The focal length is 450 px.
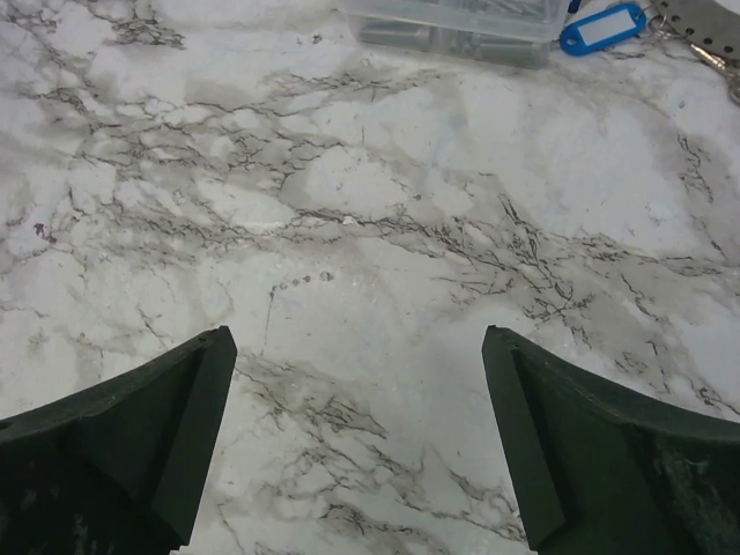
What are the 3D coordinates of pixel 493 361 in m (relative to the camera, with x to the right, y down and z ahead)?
(0.037, 0.025, 0.142)

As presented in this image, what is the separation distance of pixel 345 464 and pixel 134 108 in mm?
292

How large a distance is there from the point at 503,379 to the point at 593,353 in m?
0.141

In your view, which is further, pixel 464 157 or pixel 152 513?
pixel 464 157

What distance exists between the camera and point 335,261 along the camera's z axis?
281 mm

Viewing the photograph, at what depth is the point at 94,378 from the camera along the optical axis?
0.986 feet

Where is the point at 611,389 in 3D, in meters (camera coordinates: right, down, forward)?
(0.048, 0.022, 0.090)

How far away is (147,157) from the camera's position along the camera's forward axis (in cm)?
32.2

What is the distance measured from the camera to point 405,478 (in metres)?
0.252

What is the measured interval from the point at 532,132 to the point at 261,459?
0.254 meters

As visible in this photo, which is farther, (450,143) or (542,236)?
(450,143)

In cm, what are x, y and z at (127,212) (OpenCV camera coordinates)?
(-17.4, -4.8, 31.7)

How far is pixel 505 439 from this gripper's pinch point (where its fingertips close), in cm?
5.5

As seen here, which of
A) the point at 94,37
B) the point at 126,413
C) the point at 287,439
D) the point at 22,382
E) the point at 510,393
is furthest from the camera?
the point at 94,37

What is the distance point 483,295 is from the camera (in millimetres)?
260

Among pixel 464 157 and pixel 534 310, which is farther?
pixel 464 157

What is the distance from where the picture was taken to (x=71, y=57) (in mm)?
352

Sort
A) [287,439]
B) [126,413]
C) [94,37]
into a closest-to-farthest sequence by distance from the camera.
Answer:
[126,413] < [287,439] < [94,37]

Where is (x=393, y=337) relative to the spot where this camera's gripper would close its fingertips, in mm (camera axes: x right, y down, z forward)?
(18, 13, 117)

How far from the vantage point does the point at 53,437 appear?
0.222 feet

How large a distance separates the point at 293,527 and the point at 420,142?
242mm

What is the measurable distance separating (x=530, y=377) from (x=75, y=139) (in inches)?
14.68

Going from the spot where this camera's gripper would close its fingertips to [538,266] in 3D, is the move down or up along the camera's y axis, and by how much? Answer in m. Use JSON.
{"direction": "up", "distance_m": 0.028}

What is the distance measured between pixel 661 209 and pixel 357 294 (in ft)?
0.584

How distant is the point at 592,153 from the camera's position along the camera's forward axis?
0.858ft

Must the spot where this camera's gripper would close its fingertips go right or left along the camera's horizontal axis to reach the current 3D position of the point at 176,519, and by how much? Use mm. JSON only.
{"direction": "left", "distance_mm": 41}

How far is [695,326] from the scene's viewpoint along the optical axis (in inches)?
9.29
